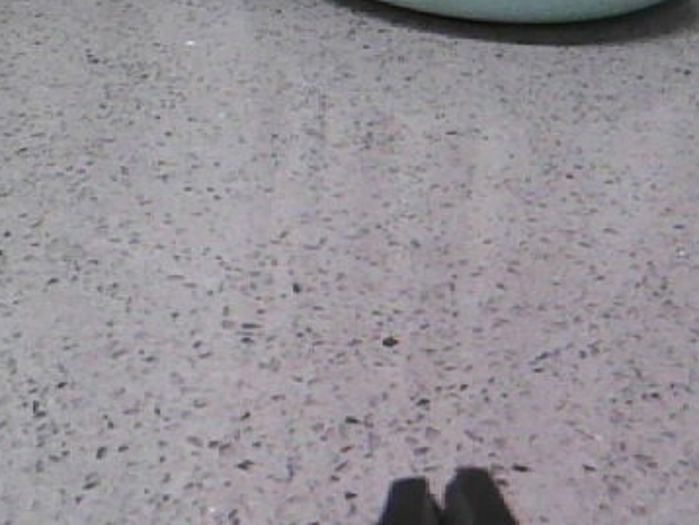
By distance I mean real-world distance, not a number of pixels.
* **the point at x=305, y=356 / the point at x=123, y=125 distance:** 110 mm
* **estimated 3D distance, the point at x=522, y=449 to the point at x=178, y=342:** 75 mm
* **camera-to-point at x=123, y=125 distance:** 279 mm
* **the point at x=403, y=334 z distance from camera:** 210 mm
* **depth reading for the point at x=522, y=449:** 182 mm
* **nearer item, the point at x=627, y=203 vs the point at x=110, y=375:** the point at x=110, y=375
